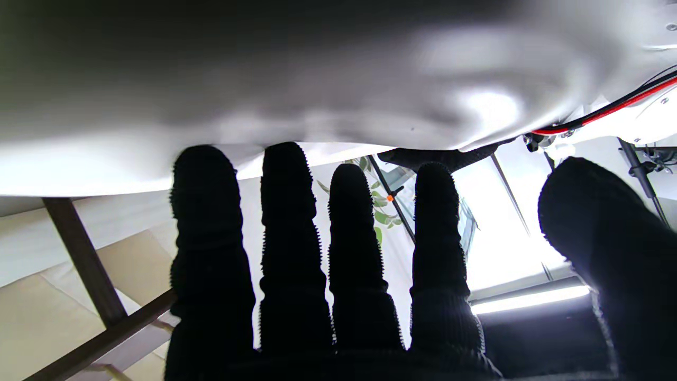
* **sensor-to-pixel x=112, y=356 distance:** 21.1 cm
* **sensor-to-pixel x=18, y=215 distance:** 32.6 cm
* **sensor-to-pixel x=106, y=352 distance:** 20.5 cm
